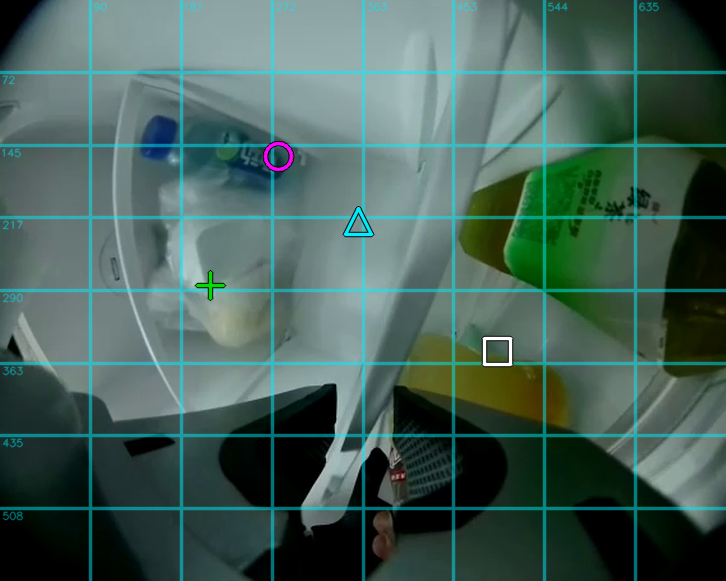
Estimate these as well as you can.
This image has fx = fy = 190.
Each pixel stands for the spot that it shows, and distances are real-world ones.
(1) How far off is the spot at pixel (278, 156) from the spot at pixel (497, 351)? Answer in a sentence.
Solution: The spot at pixel (497, 351) and the spot at pixel (278, 156) are 42 cm apart.
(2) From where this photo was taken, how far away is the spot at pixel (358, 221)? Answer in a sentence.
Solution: The camera sees the spot at pixel (358, 221) at a depth of 31 cm.
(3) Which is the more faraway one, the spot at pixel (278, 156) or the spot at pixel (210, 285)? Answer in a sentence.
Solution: For the spot at pixel (278, 156) versus the spot at pixel (210, 285), the deeper object is the spot at pixel (278, 156).
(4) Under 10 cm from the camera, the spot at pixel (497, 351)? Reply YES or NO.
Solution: NO
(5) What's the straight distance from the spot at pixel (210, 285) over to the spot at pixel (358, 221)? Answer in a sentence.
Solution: Measured in 3D, the distance from the spot at pixel (210, 285) to the spot at pixel (358, 221) is 24 cm.
